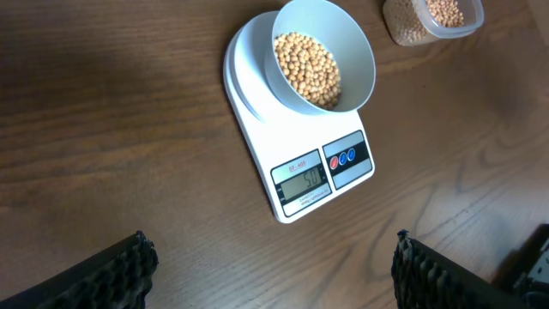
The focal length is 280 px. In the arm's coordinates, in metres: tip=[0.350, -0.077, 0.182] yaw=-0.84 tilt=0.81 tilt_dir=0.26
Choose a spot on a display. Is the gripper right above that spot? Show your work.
Display: at (307, 179)
Where the gripper would land: (186, 234)
Error right in the image ≈ 0.123 m
Error up in the image ≈ 0.059 m
Image right, in the arm's axes = (cos(yaw), sin(yaw)) = (cos(-0.84), sin(-0.84)) = (0.667, -0.745)
Image up, in the arm's axes = (-sin(yaw), cos(yaw)) = (0.745, 0.667)
Move = error right · image right + error up · image up = 0.123 · (0.667, -0.745) + 0.059 · (0.745, 0.667) = (0.126, -0.052) m
Target = tip + move = (0.350, -0.077) + (0.126, -0.052) = (0.476, -0.129) m
Length of the move = √(0.126² + (-0.052)²) = 0.136 m
Lined up (within 0.02 m)? 0.136 ≥ 0.02, so no
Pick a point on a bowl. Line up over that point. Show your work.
Bowl: at (315, 18)
Where the gripper would land: (186, 234)
Error right in the image ≈ 0.103 m
Error up in the image ≈ 0.224 m
Image right, in the arm's axes = (cos(yaw), sin(yaw)) = (cos(-0.84), sin(-0.84)) = (0.667, -0.745)
Image up, in the arm's axes = (-sin(yaw), cos(yaw)) = (0.745, 0.667)
Move = error right · image right + error up · image up = 0.103 · (0.667, -0.745) + 0.224 · (0.745, 0.667) = (0.236, 0.073) m
Target = tip + move = (0.350, -0.077) + (0.236, 0.073) = (0.586, -0.004) m
Length of the move = √(0.236² + 0.073²) = 0.247 m
Lined up before moving (within 0.02 m)? 0.247 ≥ 0.02, so no
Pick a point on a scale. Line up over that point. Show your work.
Scale: at (310, 149)
Where the gripper would land: (186, 234)
Error right in the image ≈ 0.123 m
Error up in the image ≈ 0.092 m
Image right, in the arm's axes = (cos(yaw), sin(yaw)) = (cos(-0.84), sin(-0.84)) = (0.667, -0.745)
Image up, in the arm's axes = (-sin(yaw), cos(yaw)) = (0.745, 0.667)
Move = error right · image right + error up · image up = 0.123 · (0.667, -0.745) + 0.092 · (0.745, 0.667) = (0.151, -0.030) m
Target = tip + move = (0.350, -0.077) + (0.151, -0.030) = (0.501, -0.107) m
Length of the move = √(0.151² + (-0.030)²) = 0.154 m
Lined up before moving (within 0.02 m)? 0.154 ≥ 0.02, so no
